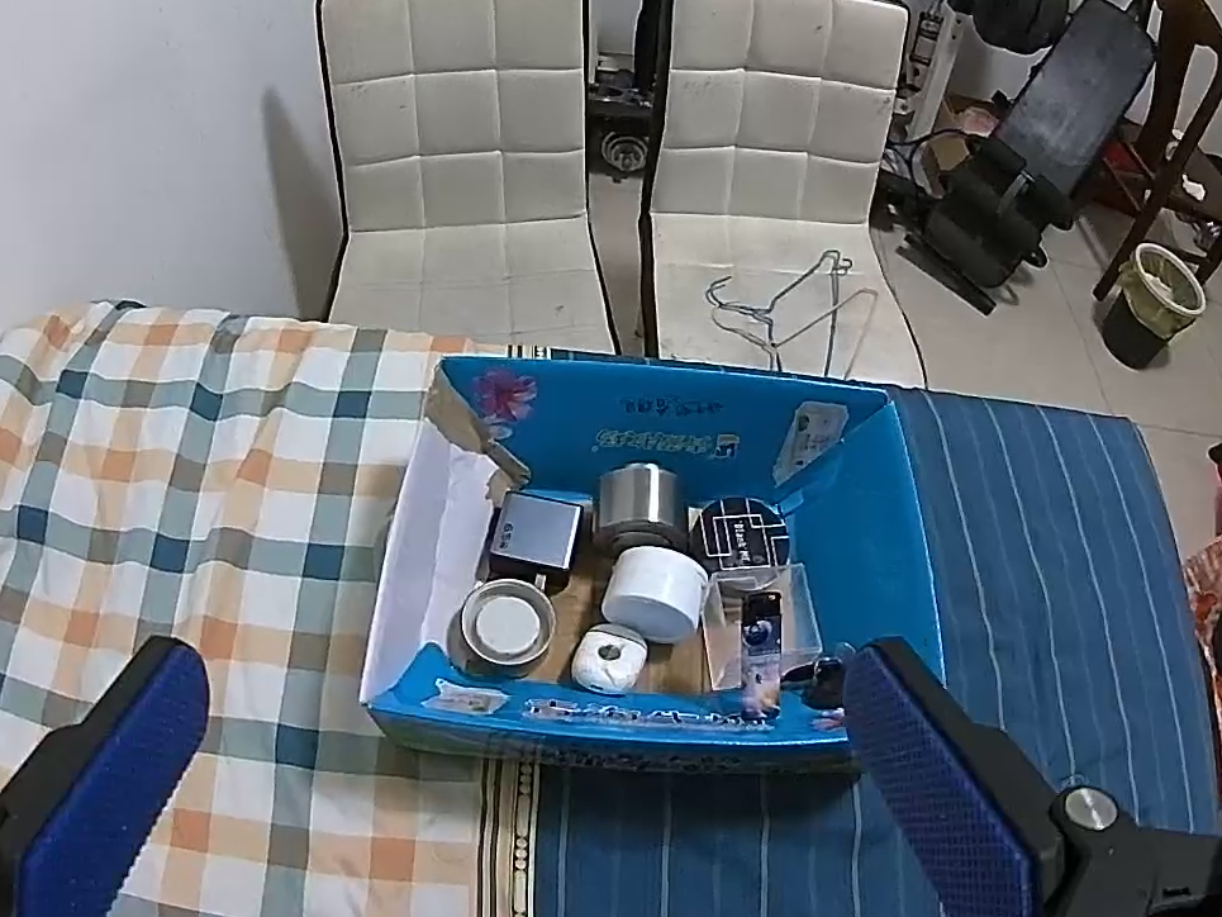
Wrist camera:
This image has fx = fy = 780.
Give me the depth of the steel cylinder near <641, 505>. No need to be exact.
21 inches
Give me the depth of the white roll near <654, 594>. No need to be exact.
19 inches
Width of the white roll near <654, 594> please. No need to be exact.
3 inches
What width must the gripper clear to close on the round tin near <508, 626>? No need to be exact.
3 inches
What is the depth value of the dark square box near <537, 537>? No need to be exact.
22 inches
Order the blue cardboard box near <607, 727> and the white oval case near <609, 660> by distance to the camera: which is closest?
the blue cardboard box
